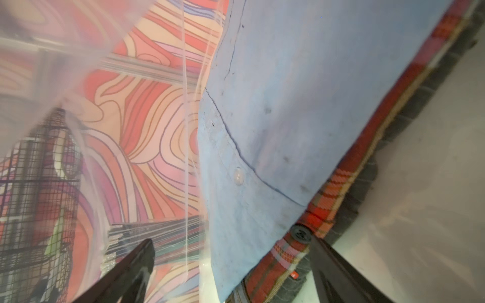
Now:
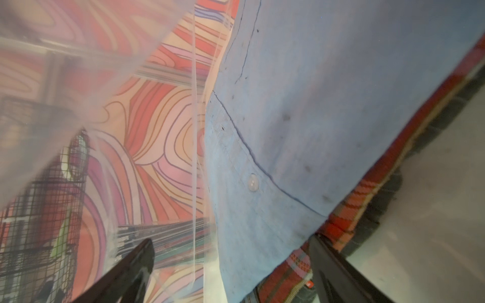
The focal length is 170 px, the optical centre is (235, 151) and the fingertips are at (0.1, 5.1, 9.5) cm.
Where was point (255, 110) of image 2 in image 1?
[240, 105]
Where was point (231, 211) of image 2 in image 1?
[219, 206]
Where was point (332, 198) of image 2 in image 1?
[309, 188]
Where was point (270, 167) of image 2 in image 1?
[253, 160]
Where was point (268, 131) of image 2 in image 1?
[252, 125]
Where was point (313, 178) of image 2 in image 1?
[291, 168]
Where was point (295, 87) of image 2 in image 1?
[274, 79]
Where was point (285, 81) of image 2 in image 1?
[265, 73]
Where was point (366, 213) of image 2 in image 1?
[345, 203]
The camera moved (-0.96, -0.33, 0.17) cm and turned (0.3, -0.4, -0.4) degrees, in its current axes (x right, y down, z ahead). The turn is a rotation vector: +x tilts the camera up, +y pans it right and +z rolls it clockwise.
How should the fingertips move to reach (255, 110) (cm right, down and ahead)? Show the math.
In image 1: (240, 105)
Lens distortion: small, but non-square pixels can throw off triangulation
Depth by eye: about 13.9 cm
Right of the camera: about 1.6 cm
Down from the camera: about -3.1 cm
Offset = (right, down, depth) - fingertips = (1.6, -3.1, 13.9) - (0.1, 5.1, 9.5) = (1.5, -8.2, 4.4) cm
Between the fingers? no
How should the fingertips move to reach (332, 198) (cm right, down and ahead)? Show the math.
In image 1: (309, 188)
Lens distortion: small
With the camera's turn undone = (309, 188) rotated by (-0.3, 0.4, 0.4) degrees = (310, 190)
Disparity in x = 310 - 332 = -22 px
Pixels from centre = 310 - 235 = 75 px
Depth = (focal length * move right - pixels from centre * move ahead) / disparity = (170 * (-0.96) - 75 * 0.17) / (-22) = (-163.2 - 12.75) / (-22) = -175.95 / (-22) = 8.0 cm
Right of the camera = (x - centre x) * depth / focal length = (332 - 235) * 8.0 / 170 = 4.6 cm
Down from the camera = (y - centre y) * depth / focal length = (198 - 151) * 8.0 / 170 = 2.2 cm
Offset = (right, down, depth) - fingertips = (4.6, 2.2, 8.0) - (0.1, 5.1, 9.5) = (4.5, -2.9, -1.5) cm
Between the fingers? no
